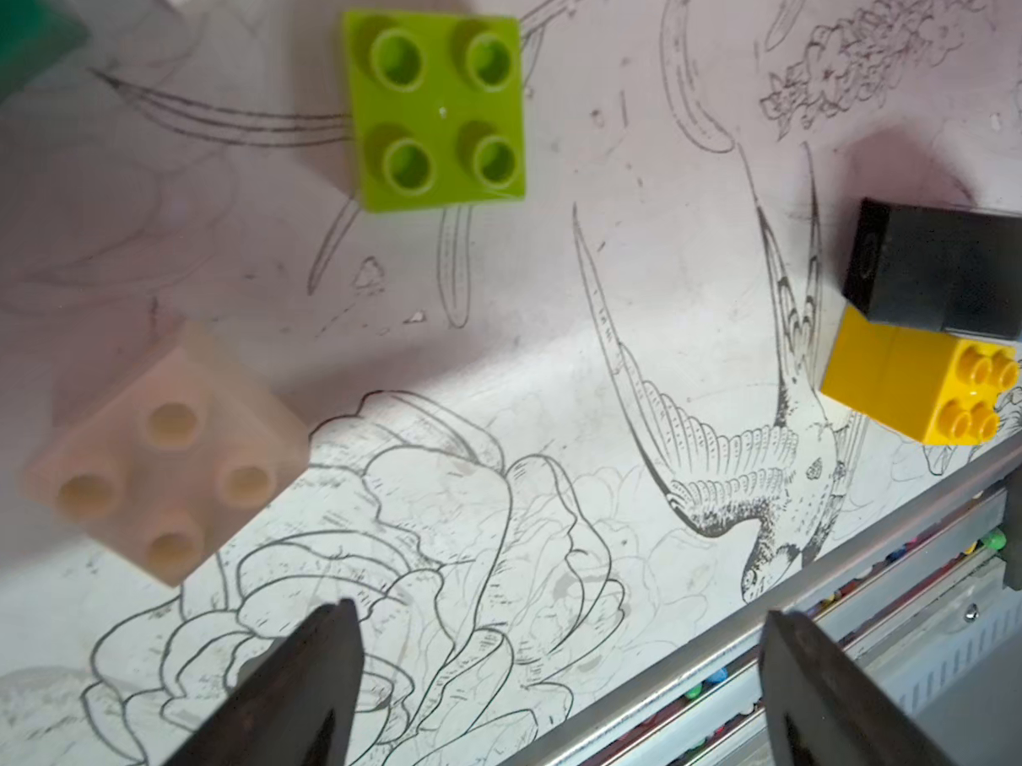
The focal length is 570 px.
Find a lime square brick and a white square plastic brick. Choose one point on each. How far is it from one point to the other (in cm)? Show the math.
Lime square brick: pixel (436, 81), depth: about 10.1 cm
White square plastic brick: pixel (189, 446), depth: about 9.9 cm
Difference in the image plane: about 7.4 cm
Depth difference = 10.1 - 9.9 = 0.2 cm
Straight-line distance = sqrt(difference in the image plane^2 + depth difference^2) = sqrt(7.4^2 + 0.2^2) = 7.4 cm
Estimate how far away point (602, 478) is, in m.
0.169
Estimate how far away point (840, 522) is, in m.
0.232
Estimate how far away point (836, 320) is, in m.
0.197
